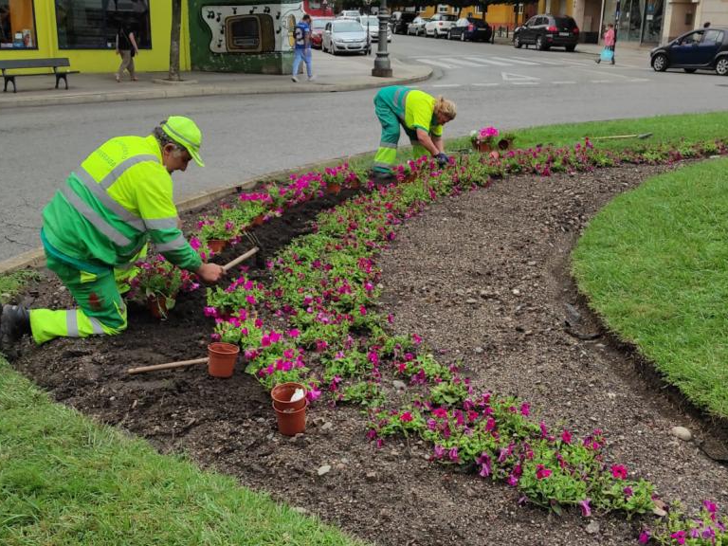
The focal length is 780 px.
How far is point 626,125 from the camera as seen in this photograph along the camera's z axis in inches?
452

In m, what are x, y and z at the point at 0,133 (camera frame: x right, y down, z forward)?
(-5.59, -2.15, 11.93)

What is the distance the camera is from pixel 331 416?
386 centimetres

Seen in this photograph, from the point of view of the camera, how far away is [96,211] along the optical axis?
14.2 feet

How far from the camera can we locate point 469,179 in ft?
27.0

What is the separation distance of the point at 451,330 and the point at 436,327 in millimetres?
99

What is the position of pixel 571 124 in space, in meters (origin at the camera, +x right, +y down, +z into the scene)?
(3.19, -2.29, 12.11)

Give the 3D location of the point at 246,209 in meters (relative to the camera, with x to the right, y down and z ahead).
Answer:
(-1.03, -0.56, 6.88)

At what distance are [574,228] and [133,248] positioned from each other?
406 centimetres

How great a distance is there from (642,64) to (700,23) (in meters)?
8.84

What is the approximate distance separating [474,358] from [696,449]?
1297 mm

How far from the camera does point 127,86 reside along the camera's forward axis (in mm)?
18563

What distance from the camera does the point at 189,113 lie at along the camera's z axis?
14.6 meters

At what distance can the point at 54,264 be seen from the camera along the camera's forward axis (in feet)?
14.6

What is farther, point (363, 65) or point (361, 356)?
point (363, 65)

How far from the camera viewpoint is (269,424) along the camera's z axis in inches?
148

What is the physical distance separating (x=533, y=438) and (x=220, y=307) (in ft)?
7.10

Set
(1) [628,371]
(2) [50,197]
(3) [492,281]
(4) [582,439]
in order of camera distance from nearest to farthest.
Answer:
1. (4) [582,439]
2. (1) [628,371]
3. (3) [492,281]
4. (2) [50,197]

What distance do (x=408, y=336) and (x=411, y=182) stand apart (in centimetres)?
382

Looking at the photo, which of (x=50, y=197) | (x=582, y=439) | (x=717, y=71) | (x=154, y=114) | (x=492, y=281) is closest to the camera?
(x=582, y=439)

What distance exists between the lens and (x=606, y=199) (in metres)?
7.78

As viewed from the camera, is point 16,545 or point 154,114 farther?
point 154,114
